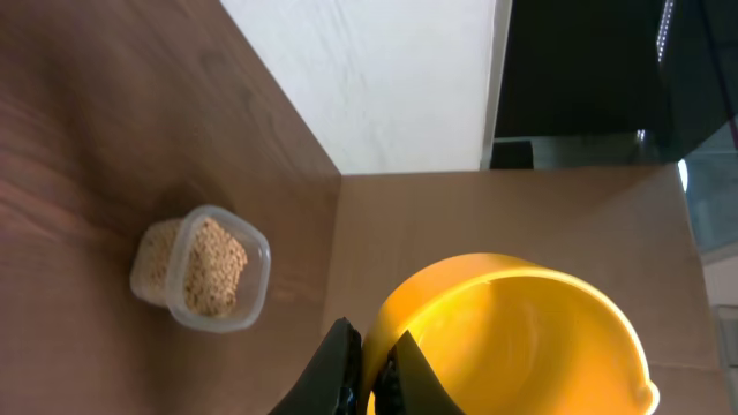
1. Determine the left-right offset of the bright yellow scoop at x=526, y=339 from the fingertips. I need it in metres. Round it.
right by 0.05 metres
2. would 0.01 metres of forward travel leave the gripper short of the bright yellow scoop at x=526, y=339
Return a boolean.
true
